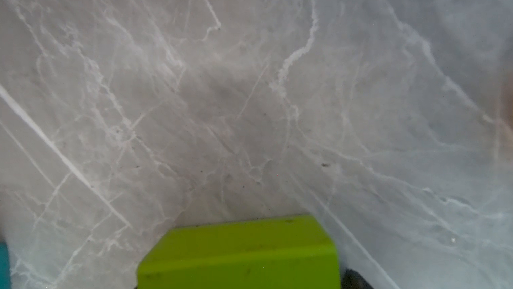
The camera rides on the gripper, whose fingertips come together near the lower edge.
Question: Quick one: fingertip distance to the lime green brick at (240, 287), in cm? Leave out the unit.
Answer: 3.0

